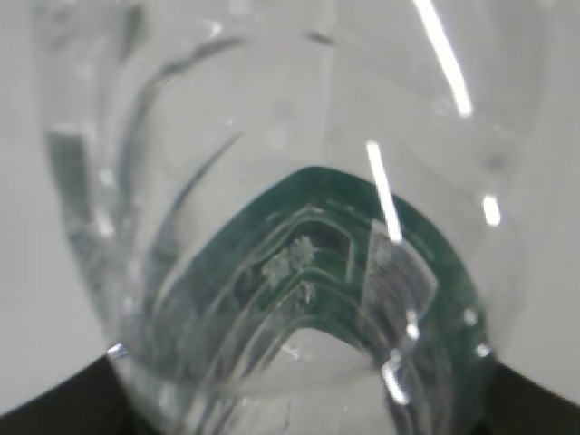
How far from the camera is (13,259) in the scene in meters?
0.372

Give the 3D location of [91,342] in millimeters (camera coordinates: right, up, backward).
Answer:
(-169, -119, -379)

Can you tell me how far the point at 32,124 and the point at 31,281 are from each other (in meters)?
0.132

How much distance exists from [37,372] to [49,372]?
1.1 cm

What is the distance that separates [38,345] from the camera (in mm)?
385

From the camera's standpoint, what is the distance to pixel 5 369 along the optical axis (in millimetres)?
388

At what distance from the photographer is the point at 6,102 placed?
13.33 inches

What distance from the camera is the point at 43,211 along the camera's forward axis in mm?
388

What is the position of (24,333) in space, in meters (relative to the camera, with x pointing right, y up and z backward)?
(-0.231, -0.114, -0.386)

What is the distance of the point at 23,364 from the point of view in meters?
0.387

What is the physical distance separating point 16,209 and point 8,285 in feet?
0.221

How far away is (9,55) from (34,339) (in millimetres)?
233

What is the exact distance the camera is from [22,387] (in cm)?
38.8

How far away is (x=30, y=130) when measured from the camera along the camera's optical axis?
1.189 feet

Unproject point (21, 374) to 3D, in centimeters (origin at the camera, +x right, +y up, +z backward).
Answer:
(-23.4, -15.0, -38.7)

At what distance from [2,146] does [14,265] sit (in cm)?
10.1

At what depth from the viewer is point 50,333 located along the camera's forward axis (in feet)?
1.262
